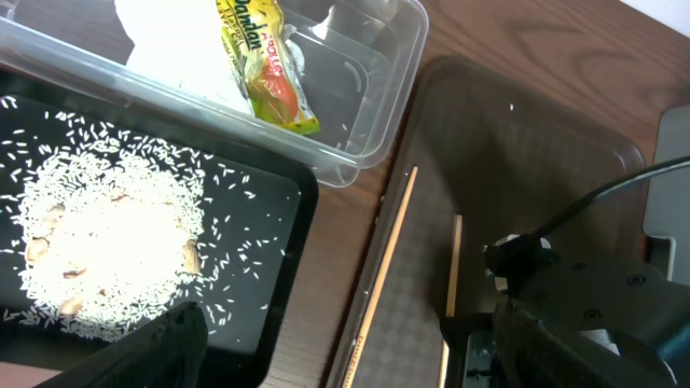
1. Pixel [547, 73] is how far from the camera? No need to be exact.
0.40 meters
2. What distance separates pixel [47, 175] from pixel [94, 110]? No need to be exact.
0.06 meters
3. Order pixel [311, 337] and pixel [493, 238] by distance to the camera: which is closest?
pixel [311, 337]
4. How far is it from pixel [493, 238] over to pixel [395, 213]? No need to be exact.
0.11 meters
